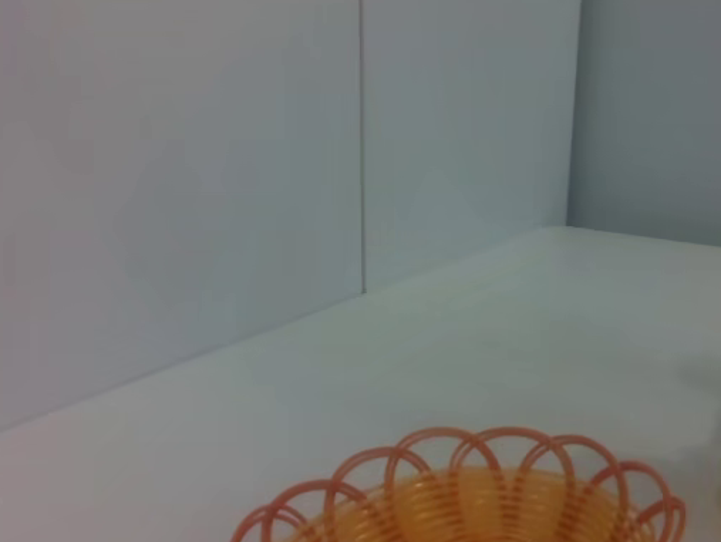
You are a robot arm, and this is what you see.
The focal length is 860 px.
the depth at point (620, 286)? approximately 719 mm
the depth at point (347, 242)? approximately 683 mm
the depth at point (36, 399)? approximately 494 mm
the depth at point (134, 138)? approximately 510 mm
the depth at point (592, 507)? approximately 340 mm
the depth at point (187, 413)? approximately 498 mm
What's the camera depth reading for point (501, 26)? approximately 793 mm
What distance is there between point (620, 286) and point (36, 399)? approximately 462 mm
